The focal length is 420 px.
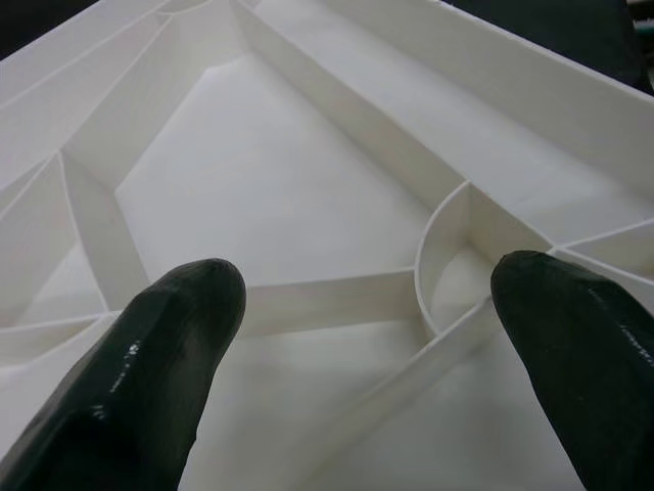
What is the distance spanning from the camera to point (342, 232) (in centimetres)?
15.2

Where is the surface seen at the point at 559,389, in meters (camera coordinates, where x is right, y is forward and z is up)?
(0.041, 0.075, -0.026)

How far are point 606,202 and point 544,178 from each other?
0.80 inches

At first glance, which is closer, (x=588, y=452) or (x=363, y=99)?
(x=588, y=452)

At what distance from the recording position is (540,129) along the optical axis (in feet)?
0.503

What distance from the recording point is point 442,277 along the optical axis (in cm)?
12.9

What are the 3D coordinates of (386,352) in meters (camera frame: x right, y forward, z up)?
(0.016, 0.120, -0.031)

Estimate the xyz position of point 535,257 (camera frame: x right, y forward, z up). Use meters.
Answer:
(0.044, 0.089, -0.002)

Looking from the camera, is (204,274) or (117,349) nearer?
(117,349)

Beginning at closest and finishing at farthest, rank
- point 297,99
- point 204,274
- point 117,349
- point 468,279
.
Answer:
point 117,349 < point 204,274 < point 468,279 < point 297,99

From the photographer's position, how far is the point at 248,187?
6.96 inches

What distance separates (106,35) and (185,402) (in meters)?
0.215

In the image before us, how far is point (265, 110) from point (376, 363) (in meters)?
0.137

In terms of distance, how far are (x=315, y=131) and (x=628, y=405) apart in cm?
15.4

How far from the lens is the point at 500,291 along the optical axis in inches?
3.82

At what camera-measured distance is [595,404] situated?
0.065 m

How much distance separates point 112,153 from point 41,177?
39mm

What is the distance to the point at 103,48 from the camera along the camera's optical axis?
0.210 meters

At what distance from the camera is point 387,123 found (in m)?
0.150

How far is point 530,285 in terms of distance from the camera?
0.085 m

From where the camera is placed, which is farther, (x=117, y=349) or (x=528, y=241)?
(x=528, y=241)

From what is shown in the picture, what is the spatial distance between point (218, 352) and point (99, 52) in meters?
0.196

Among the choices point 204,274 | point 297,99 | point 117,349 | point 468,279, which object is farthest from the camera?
point 297,99
